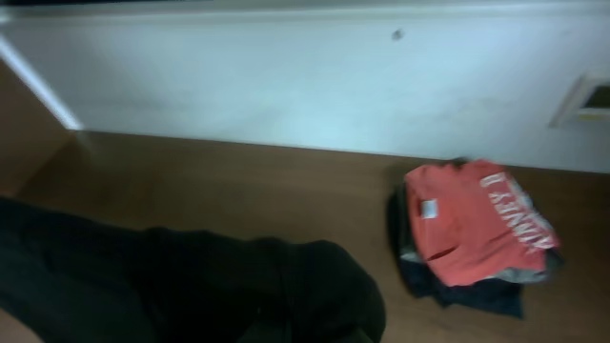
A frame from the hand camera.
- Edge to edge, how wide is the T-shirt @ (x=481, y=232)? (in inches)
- My estimate is 9.4 inches.
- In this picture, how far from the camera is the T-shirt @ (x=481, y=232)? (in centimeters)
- That's 56.9 centimeters.
